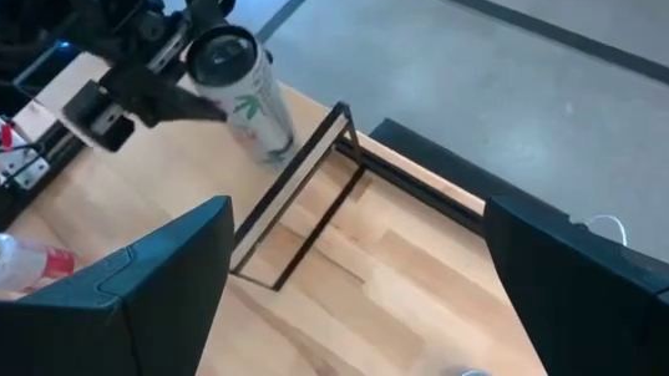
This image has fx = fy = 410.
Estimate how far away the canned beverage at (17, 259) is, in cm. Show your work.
Actual span ≈ 6.5 cm
Opposite edges: (10, 291), (22, 240)
Apparent span = sqrt((22 - 10)^2 + (291 - 240)^2) = 52 px
Depth = focal length * actual span / apparent span = 410 * 6.5 / 52 = 51.2 cm
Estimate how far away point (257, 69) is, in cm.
32.0
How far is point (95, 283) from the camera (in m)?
0.063
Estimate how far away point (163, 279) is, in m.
0.069
